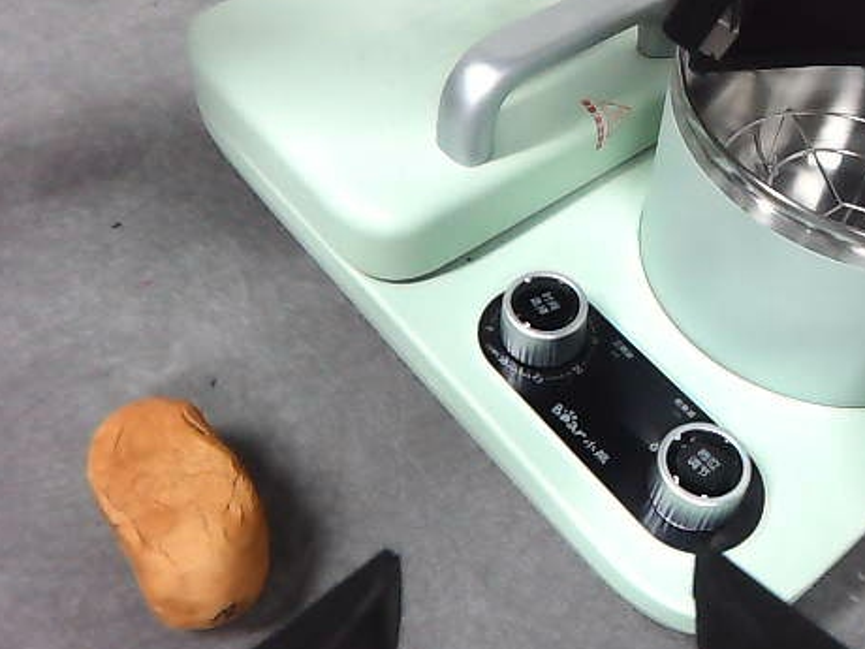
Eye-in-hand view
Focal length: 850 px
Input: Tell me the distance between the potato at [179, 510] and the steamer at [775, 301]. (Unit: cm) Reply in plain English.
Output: My estimate is 22.2 cm.
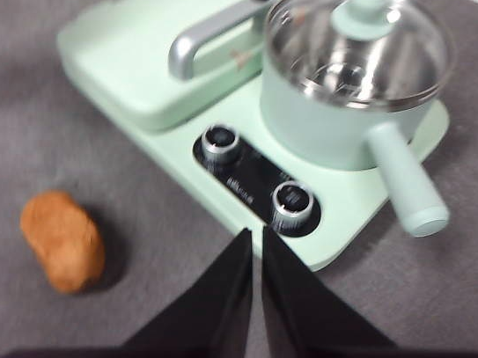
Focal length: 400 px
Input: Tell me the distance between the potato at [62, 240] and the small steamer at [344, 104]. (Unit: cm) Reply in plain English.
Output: My estimate is 24.4 cm.
